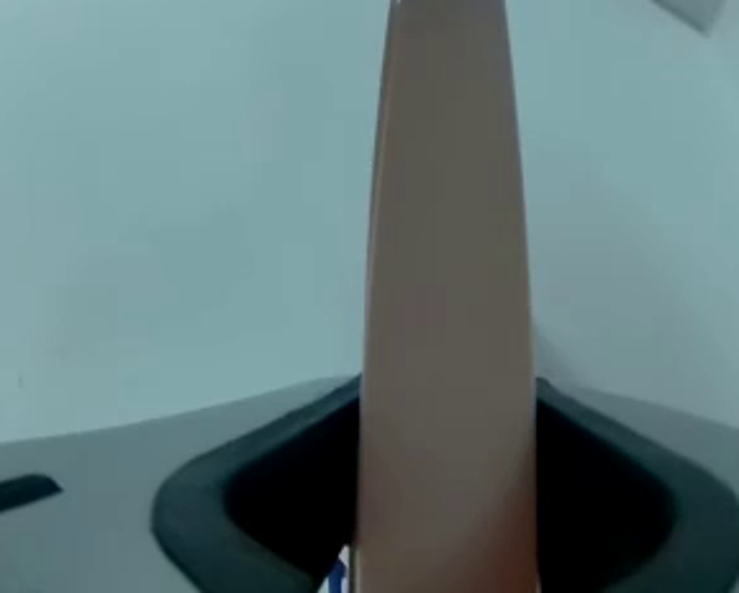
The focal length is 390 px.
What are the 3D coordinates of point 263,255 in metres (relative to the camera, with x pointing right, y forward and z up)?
(-0.099, 0.364, 0.036)

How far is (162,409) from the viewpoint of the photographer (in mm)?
355

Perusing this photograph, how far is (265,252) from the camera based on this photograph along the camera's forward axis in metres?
0.364

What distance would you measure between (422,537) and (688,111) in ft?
1.616

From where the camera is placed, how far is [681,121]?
314 mm

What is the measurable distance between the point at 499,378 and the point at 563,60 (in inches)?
17.09

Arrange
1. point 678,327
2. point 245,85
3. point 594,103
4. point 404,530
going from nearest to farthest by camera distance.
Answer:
point 404,530 → point 678,327 → point 594,103 → point 245,85

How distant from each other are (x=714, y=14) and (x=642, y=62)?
0.510ft

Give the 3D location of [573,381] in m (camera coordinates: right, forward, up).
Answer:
(0.165, 0.300, -0.077)

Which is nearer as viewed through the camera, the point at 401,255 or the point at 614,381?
the point at 401,255

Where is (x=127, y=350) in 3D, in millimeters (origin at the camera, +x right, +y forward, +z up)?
(-235, 370, -60)

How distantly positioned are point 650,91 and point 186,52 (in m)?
0.585

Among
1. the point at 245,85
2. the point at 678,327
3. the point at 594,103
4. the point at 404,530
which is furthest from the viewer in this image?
the point at 245,85

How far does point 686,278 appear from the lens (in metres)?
0.293

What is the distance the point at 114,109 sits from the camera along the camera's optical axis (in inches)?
16.81

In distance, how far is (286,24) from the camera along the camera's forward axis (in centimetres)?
41.2

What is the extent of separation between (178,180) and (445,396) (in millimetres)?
404

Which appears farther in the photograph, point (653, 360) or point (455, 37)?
point (653, 360)

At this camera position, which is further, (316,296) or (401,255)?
(316,296)

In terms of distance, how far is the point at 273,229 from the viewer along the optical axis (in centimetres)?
36.7

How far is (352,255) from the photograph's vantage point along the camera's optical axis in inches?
13.80

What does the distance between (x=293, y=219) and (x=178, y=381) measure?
18.2cm

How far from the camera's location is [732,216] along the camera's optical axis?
0.290m
